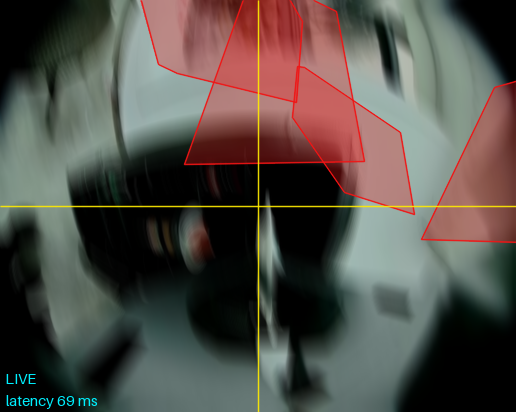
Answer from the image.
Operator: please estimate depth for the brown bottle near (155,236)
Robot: roughly 35.5 cm
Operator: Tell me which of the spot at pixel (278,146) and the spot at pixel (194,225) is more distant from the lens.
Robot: the spot at pixel (194,225)
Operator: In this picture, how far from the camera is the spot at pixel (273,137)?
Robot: roughly 13.4 cm
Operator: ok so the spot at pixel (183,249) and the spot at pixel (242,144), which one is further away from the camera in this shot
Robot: the spot at pixel (183,249)
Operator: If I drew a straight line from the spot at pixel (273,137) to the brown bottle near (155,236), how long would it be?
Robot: roughly 49.4 cm
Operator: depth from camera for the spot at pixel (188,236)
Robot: roughly 32.2 cm
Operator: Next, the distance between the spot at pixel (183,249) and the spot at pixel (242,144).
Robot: roughly 31.6 cm
